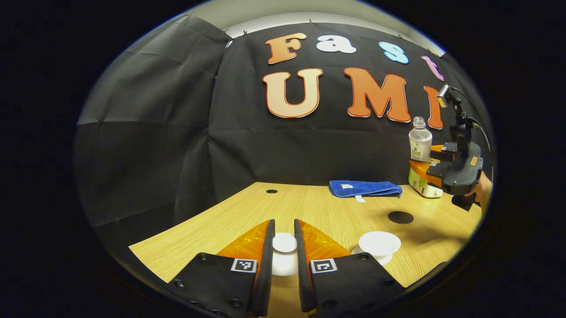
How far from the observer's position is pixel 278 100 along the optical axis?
72.4cm

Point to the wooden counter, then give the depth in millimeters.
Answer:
[309, 207], 518 millimeters

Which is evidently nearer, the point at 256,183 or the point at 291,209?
the point at 291,209

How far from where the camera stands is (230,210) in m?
0.455

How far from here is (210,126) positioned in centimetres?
77.9

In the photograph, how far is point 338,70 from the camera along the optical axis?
58.1 cm

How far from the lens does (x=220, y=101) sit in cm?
75.3

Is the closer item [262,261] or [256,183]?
[262,261]

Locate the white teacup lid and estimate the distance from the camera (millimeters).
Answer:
(284,244), 98 millimeters

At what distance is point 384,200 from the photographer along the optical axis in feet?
1.634

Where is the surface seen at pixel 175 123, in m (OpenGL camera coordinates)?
(-0.515, 0.204, -0.513)

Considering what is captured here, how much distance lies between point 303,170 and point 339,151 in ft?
0.766

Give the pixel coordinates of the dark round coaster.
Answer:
[400,217]

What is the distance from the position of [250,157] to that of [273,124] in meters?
0.261

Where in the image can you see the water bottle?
(419, 152)

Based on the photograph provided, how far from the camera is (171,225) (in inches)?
18.37

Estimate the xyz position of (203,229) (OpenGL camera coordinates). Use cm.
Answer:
(-21.9, -21.5, -30.0)

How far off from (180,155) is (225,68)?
0.702m

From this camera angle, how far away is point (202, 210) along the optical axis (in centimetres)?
69.6

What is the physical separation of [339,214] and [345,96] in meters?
0.629

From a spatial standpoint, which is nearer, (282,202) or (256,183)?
(282,202)

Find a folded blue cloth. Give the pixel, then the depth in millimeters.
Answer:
[365,188], 610 millimeters
